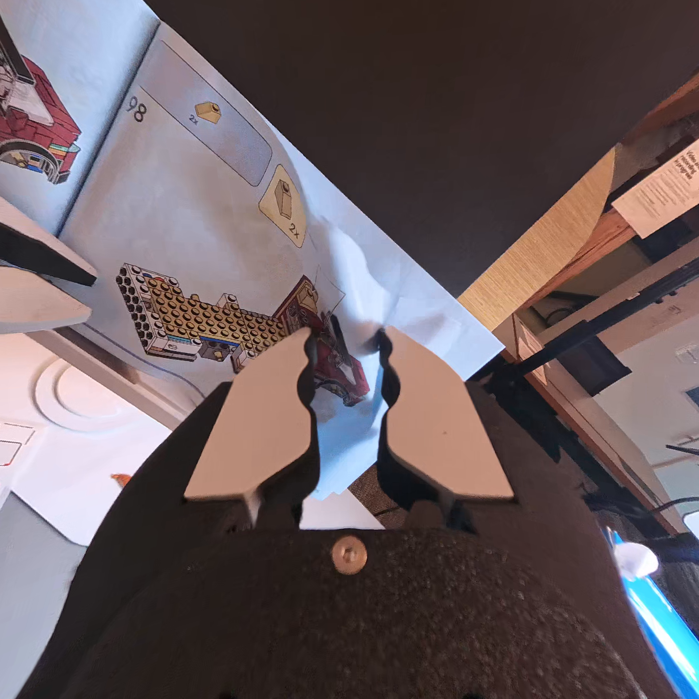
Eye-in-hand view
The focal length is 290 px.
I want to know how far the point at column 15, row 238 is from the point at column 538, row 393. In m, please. 1.65 meters
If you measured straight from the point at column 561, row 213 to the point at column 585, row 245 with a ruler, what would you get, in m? 2.32 meters
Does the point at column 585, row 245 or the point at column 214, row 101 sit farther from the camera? the point at column 585, row 245
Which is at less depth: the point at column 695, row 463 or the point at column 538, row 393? the point at column 538, row 393
